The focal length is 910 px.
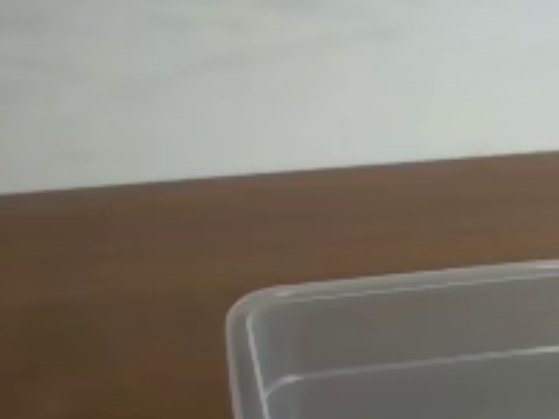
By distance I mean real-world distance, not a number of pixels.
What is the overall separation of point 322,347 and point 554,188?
13.88 inches

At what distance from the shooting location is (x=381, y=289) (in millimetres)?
301

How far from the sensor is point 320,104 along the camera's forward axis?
2.079ft

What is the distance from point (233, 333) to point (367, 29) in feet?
1.253

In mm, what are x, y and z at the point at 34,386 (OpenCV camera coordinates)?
(-115, 84, 421)

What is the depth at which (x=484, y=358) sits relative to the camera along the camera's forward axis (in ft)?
1.056

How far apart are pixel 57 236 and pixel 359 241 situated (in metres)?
0.186

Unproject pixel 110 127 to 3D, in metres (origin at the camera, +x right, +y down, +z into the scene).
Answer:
(-0.115, -0.055, 0.621)

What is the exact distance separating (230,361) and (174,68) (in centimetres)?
37.5

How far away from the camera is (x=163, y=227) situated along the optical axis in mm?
572

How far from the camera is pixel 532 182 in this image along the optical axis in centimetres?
61.9

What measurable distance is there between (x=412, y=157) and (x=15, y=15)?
0.286 m

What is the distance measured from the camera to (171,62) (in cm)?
60.9

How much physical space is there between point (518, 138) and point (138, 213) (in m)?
0.279

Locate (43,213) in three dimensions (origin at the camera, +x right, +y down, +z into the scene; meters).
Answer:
(-0.155, 0.003, 0.595)

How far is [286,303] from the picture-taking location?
0.291 metres

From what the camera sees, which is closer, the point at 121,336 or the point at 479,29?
the point at 121,336

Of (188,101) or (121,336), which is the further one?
(188,101)

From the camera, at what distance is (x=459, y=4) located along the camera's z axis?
0.619 meters

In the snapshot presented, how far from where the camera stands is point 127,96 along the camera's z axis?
613 mm
